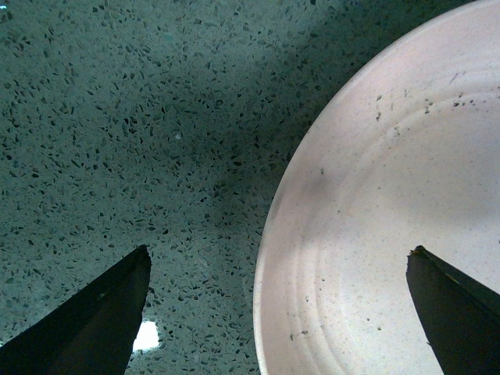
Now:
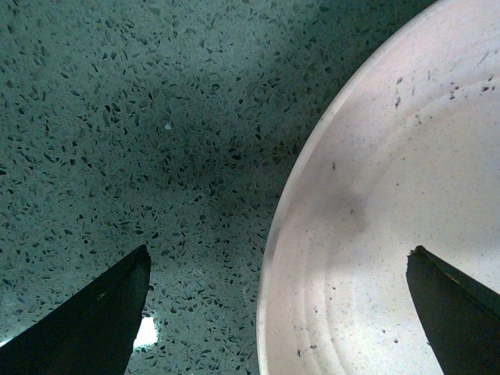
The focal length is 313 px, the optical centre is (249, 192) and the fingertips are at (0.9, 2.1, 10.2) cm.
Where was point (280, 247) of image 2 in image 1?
[274, 242]
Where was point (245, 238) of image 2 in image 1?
[245, 235]
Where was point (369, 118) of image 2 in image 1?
[353, 130]
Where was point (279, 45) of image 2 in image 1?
[274, 66]
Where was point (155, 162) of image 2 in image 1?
[167, 168]
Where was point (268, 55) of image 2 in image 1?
[265, 75]
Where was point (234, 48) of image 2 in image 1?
[236, 69]
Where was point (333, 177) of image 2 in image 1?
[321, 181]
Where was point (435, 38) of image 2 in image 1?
[408, 63]
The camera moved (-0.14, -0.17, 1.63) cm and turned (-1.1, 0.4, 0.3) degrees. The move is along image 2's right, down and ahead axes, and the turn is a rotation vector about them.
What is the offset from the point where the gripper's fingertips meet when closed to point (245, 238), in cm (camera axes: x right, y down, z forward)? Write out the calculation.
In image 1: (245, 235)
Lens distortion: small
With the camera's turn undone = (245, 235) rotated by (1.1, -0.4, -0.3) degrees = (243, 229)
Shift in y = 229 - 238 = -9 px, too small to triangulate
Depth by eye ≈ 11.8 cm
Right of the camera = (x - centre x) · depth / focal length = (245 - 249) · 11.8 / 313 = -0.2 cm
Down from the camera = (y - centre y) · depth / focal length = (238 - 192) · 11.8 / 313 = 1.7 cm
Offset = (right, down, depth) - fingertips = (-0.2, 1.7, 11.8) - (0.9, 2.1, 10.2) = (-1.1, -0.4, 1.6) cm
Between the fingers? no
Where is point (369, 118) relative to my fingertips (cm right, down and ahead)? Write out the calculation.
In image 1: (353, 130)
Lens distortion: small
With the camera's turn undone = (353, 130) rotated by (1.1, -0.4, -0.3) degrees = (351, 123)
Shift in x = 351 - 369 = -18 px
Pixels from centre = 351 - 249 = 102 px
Depth = (focal length · move right - pixels from centre · move ahead) / shift = (313 · (-0.14) - 102 · 1.63) / (-18) = (-43.82 - 166.26) / (-18) = -210.08 / (-18) = 11.7 cm
Right of the camera = (x - centre x) · depth / focal length = (369 - 249) · 11.7 / 313 = 4.5 cm
Down from the camera = (y - centre y) · depth / focal length = (118 - 192) · 11.7 / 313 = -2.8 cm
Offset = (right, down, depth) - fingertips = (4.5, -2.8, 11.7) - (0.9, 2.1, 10.2) = (3.6, -4.9, 1.5) cm
Between the fingers? no
